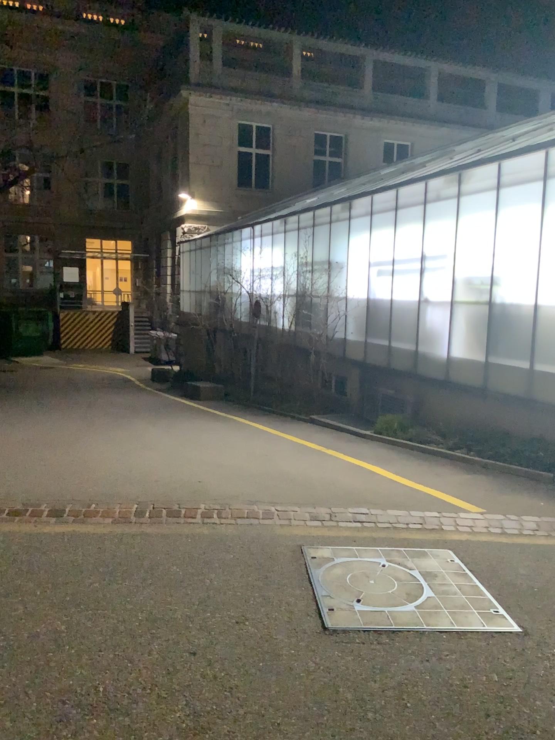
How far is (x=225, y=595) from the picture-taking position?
3553 millimetres

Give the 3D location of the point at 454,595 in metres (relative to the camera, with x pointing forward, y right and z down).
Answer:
(3.65, 1.06, 1.39)

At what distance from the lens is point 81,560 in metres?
3.91

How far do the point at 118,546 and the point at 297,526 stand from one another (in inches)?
52.5

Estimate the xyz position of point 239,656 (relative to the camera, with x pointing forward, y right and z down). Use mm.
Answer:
(2949, -175, 1415)

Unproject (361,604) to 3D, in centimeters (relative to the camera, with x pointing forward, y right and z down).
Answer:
(350, 48, 138)

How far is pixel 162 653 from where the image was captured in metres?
2.94

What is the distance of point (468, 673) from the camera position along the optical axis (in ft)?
9.53

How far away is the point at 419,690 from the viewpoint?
276cm

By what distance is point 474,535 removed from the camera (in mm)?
4594

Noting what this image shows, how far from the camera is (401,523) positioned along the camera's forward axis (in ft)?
15.5

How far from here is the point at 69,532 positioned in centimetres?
436

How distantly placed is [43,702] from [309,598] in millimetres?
1536

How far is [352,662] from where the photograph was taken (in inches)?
116
